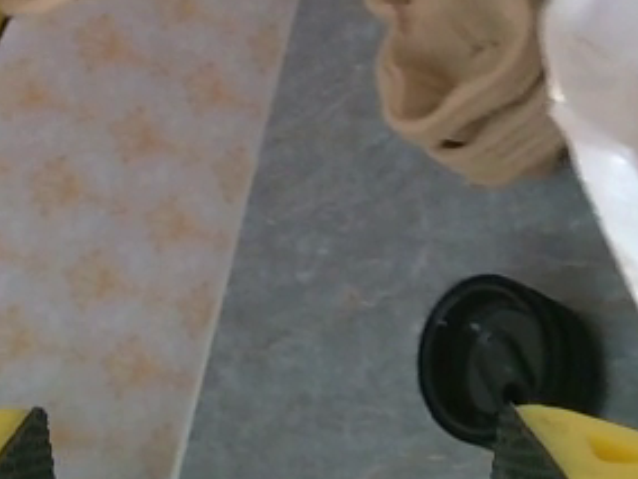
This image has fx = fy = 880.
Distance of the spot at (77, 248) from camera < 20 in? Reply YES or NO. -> NO
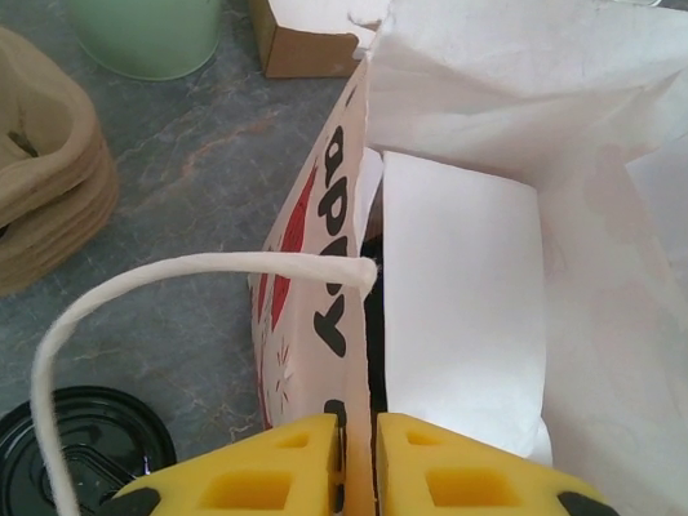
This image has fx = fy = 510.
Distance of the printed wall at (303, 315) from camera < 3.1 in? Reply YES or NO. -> NO
